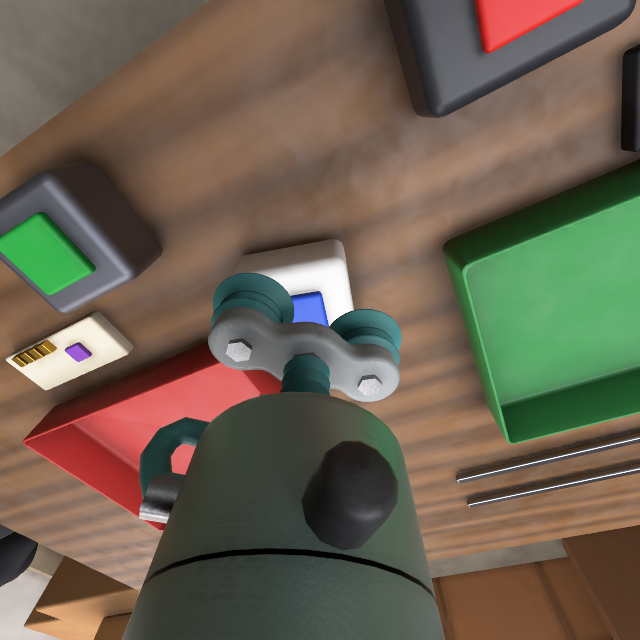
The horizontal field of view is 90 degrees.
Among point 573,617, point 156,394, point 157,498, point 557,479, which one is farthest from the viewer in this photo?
point 573,617

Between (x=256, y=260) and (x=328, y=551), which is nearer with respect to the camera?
(x=328, y=551)

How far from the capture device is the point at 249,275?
120 millimetres

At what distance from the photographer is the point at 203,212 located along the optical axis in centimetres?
25.2

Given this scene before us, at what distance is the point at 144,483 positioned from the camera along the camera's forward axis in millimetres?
65

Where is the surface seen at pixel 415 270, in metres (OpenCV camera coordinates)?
(0.083, -0.043, 0.276)

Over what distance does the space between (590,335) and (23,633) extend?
3.599 meters

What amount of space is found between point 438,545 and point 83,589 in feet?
5.415

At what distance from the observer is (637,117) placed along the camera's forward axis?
0.202 metres

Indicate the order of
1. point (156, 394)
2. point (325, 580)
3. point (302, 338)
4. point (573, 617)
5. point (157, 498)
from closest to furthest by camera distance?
1. point (325, 580)
2. point (157, 498)
3. point (302, 338)
4. point (156, 394)
5. point (573, 617)

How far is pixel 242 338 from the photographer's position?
0.106m

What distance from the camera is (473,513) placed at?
1.640 feet

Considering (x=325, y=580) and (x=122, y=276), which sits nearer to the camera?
(x=325, y=580)

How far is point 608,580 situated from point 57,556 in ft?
12.369

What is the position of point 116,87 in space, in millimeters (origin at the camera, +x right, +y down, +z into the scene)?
(-133, -152, 209)

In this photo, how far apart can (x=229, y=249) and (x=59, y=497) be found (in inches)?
20.34

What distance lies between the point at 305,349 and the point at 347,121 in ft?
0.599

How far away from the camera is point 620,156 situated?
226 mm

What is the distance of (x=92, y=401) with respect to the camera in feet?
1.085

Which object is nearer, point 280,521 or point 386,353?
point 280,521

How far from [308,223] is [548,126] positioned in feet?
0.582

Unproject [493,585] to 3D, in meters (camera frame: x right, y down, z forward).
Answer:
(1.306, 1.998, 2.403)

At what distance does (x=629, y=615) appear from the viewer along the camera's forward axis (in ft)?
5.849
